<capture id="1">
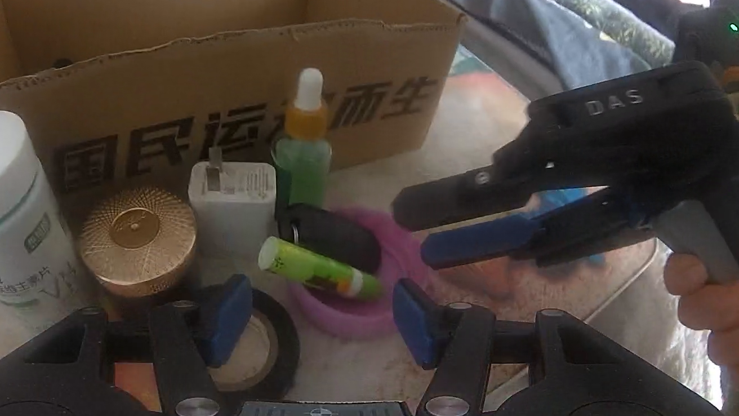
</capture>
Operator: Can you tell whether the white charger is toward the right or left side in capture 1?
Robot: Left.
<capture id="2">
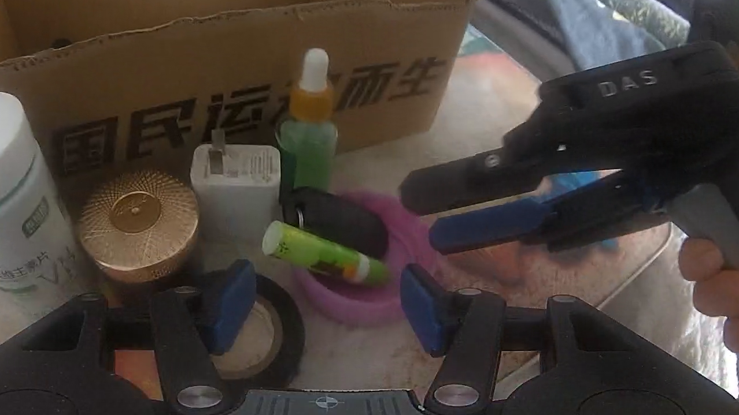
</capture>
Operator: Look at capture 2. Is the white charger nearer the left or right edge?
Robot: Left.
